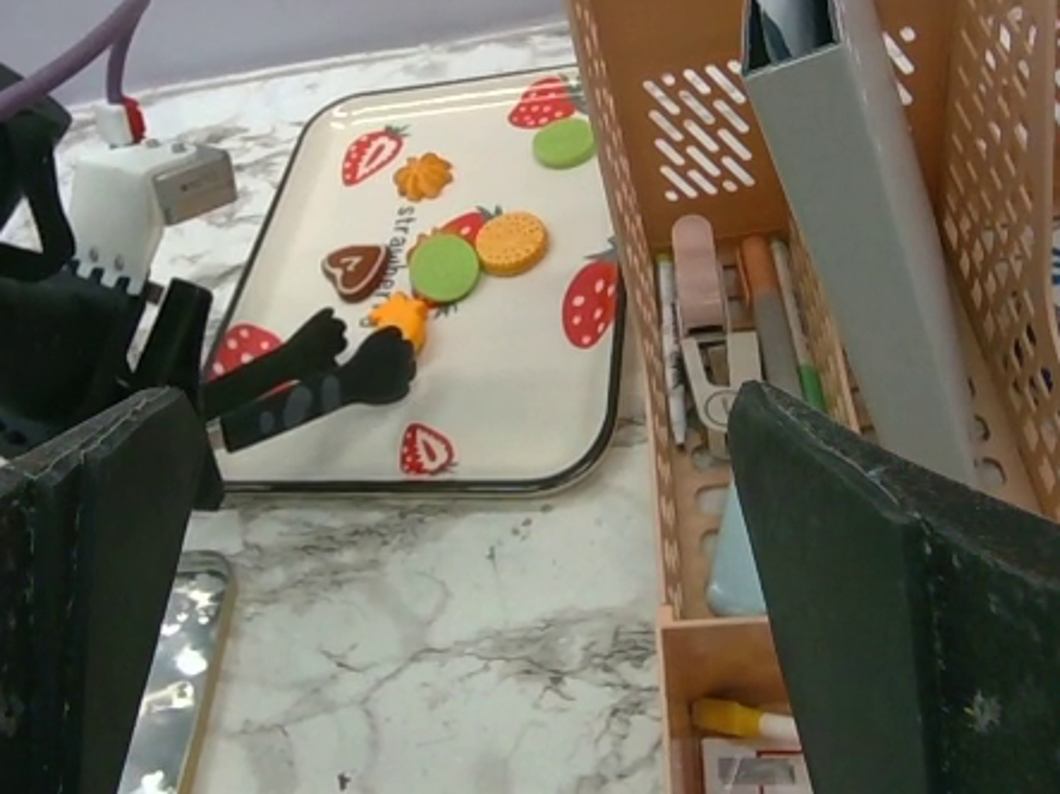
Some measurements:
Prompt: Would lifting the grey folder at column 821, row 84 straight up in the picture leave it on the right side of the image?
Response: yes

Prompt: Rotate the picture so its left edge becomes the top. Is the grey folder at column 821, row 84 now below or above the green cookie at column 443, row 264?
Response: below

